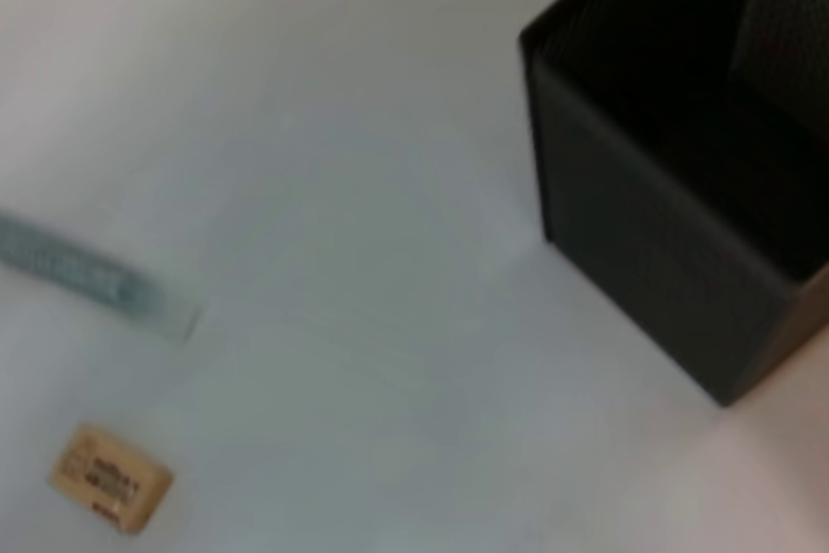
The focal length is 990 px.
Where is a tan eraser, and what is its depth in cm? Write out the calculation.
Position in the image: (114, 479)
Edge pixels: (65, 449), (155, 506)
Apparent size = √((155 - 65)² + (506 - 449)²) = 107 px
True size ≈ 3.3 cm
Depth = focal length · true size / apparent size = 990 · 3.3 / 107 = 30.5 cm
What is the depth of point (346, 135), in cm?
31.7
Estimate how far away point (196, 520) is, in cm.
29.9
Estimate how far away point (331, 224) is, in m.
0.311
